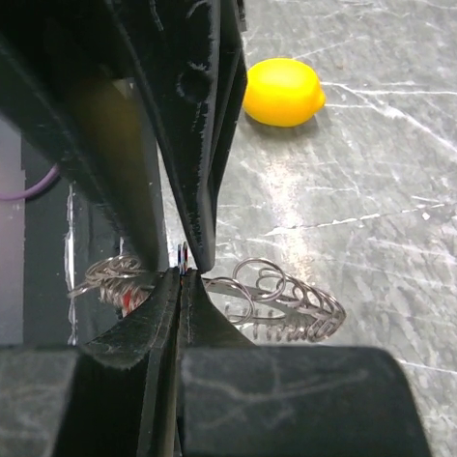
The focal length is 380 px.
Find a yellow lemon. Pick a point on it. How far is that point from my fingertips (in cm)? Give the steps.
Where the fingertips would meet: pixel (181, 277), depth ≈ 14.9 cm
Yellow lemon: pixel (283, 96), depth ≈ 37.3 cm
Ahead = object depth − fingertip depth = 37.3 − 14.9 = 22.4 cm
Right of the fingertips ≈ 9.2 cm
Down from the fingertips ≈ -15.1 cm
Straight-line distance = √(ahead² + right² + down²) = √(22.4² + 9.2² + (-15.1)²) = 28.5 cm
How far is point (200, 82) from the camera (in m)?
0.088
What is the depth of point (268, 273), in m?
0.365
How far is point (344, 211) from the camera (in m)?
0.377
